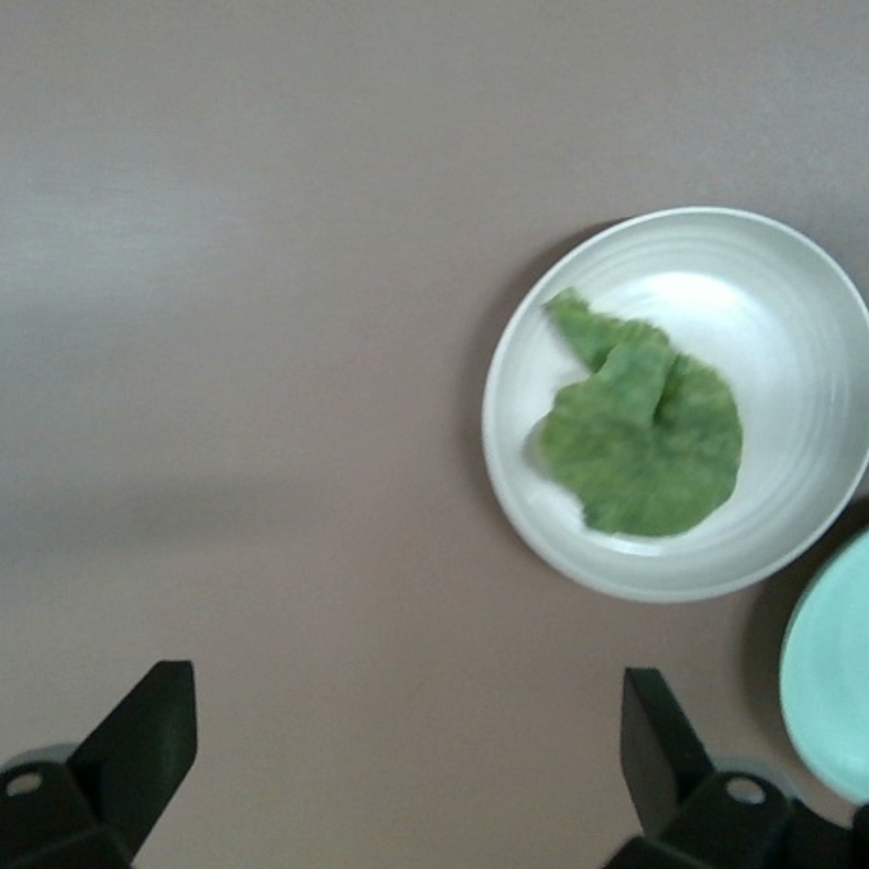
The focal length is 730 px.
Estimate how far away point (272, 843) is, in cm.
43.8
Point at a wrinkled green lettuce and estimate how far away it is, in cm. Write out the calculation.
Position in the image: (643, 437)
Edges: (630, 535), (649, 324)
Size in pixels = sqrt((649 - 630)**2 + (535 - 324)**2) = 212 px
Real size ~ 11.2 cm
Depth = focal length * real size / size in pixels = 730 * 11.2 / 212 = 38.6 cm
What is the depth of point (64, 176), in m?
0.343
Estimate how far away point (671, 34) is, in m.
0.340
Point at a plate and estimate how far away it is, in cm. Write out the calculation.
Position in the image: (746, 293)
Edges: (681, 208), (681, 600)
Size in pixels = 600 - 208 = 392 px
Real size ~ 20.0 cm
Depth = focal length * real size / size in pixels = 730 * 20.0 / 392 = 37.2 cm
